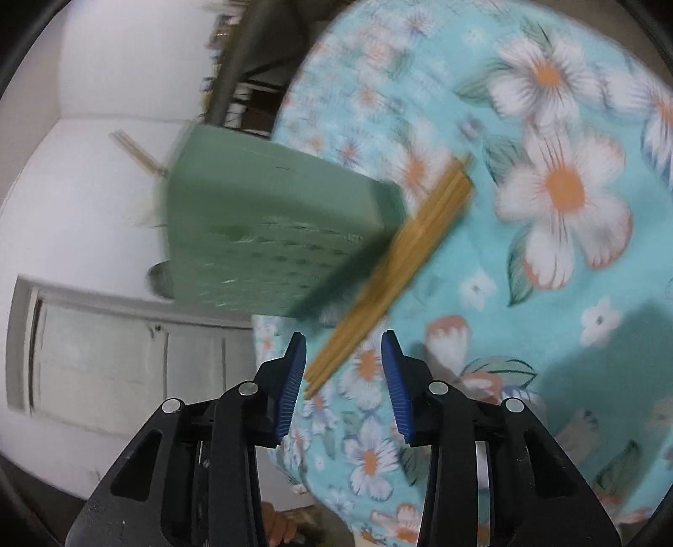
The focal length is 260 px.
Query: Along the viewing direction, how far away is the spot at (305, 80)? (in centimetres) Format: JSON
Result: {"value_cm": 35}
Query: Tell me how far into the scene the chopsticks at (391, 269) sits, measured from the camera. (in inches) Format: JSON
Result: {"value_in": 6}
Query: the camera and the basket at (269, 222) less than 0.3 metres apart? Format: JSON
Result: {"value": true}
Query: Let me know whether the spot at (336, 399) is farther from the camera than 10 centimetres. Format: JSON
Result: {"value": true}
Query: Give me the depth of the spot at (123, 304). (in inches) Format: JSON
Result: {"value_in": 43}
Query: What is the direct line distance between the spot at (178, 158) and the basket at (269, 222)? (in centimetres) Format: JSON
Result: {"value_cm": 5}
